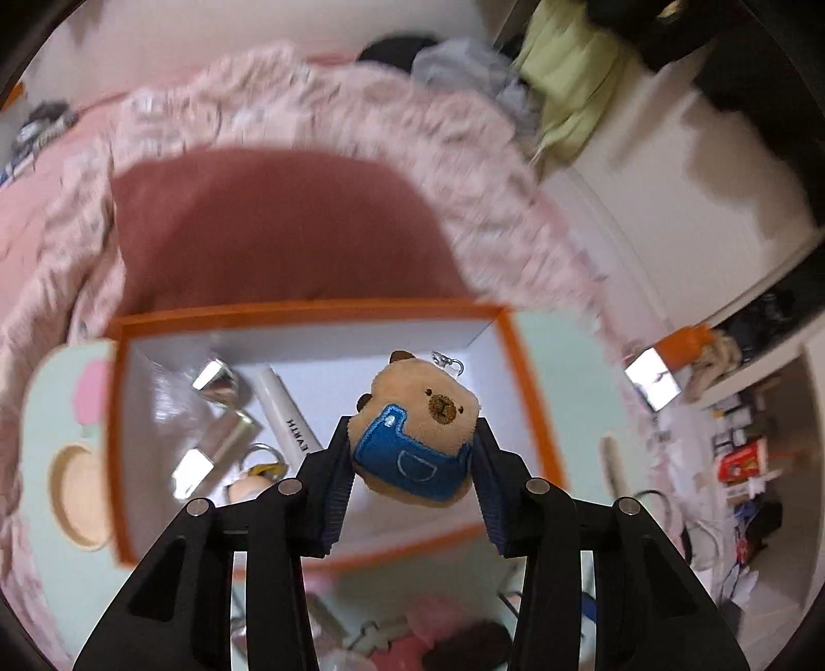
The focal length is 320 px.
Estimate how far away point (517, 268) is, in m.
0.485
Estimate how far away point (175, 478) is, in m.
0.142
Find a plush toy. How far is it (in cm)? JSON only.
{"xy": [411, 429], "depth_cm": 10.0}
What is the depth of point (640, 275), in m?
0.583
